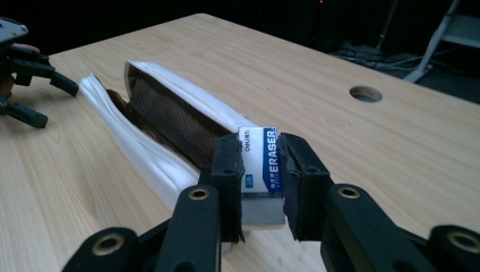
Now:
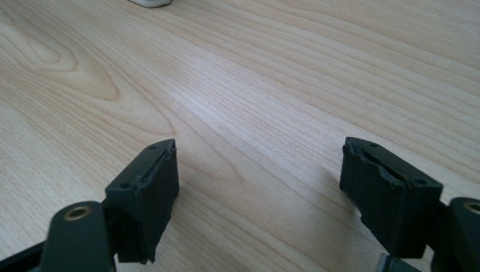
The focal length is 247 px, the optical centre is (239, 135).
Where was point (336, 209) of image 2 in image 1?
out of view
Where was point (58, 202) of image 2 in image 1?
out of view
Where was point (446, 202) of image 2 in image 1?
on the gripper
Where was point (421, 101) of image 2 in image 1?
out of view
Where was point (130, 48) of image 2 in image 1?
out of view
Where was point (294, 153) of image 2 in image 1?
out of view
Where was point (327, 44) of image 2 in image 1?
out of view
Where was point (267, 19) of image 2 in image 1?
out of view
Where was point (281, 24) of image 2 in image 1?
out of view
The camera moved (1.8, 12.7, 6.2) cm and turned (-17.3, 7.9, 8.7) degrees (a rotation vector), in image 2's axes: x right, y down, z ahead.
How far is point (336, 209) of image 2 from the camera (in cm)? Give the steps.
Same point in image 1: out of view, so can't triangulate
Depth ≈ 10.2 cm
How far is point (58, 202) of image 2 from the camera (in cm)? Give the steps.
Same point in image 1: out of view, so can't triangulate
Depth ≈ 10.3 cm
